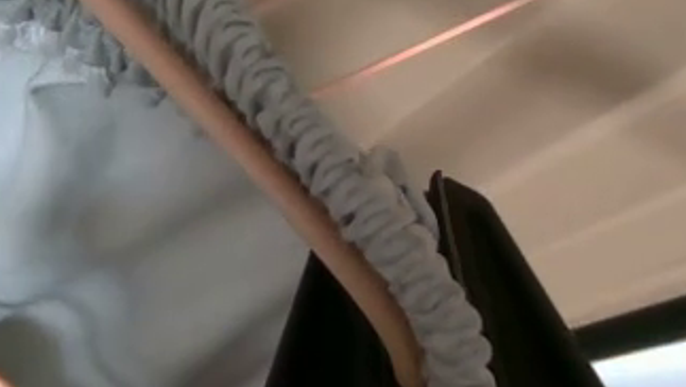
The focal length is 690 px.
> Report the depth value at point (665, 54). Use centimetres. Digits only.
59.1
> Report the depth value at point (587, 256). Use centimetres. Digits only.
99.9
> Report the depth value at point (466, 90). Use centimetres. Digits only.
63.8
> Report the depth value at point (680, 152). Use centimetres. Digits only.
73.7
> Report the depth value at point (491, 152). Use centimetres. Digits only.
73.1
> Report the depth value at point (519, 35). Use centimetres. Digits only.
57.1
